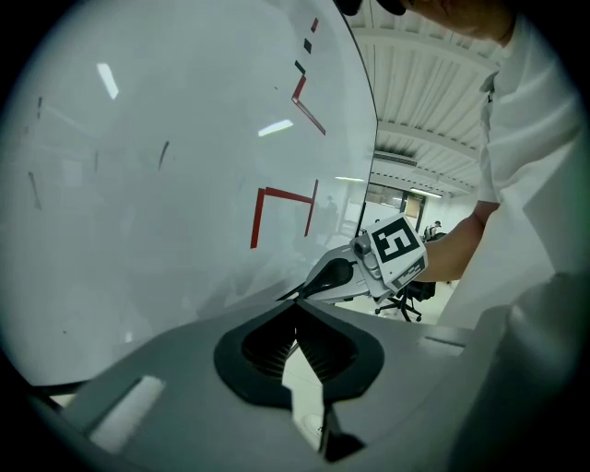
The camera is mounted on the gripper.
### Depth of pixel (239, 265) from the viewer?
Depth: 17.2 centimeters.

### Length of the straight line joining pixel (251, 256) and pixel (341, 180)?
34.3 centimeters or so.

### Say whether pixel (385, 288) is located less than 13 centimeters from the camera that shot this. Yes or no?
No.

